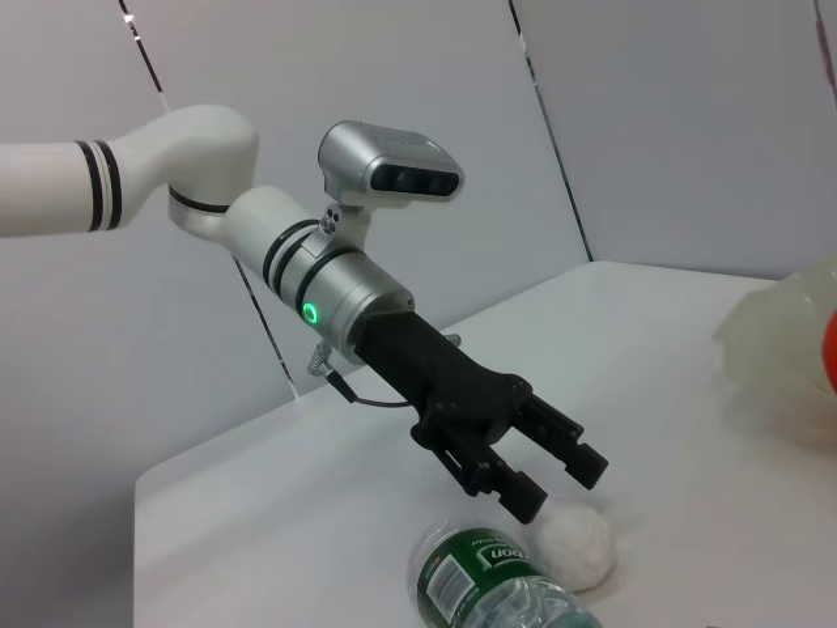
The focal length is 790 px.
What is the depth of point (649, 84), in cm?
76.7
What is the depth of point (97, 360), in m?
0.827
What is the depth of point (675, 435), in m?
0.525
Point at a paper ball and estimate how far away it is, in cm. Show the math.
Location: (576, 544)
Edge pixels: (538, 516), (609, 571)
Size in the image = √((609 - 538)² + (571 - 516)²) = 90 px
Physical size ≈ 4.5 cm
Depth = focal length × physical size / size in the image = 790 × 4.5 / 90 = 39.5 cm
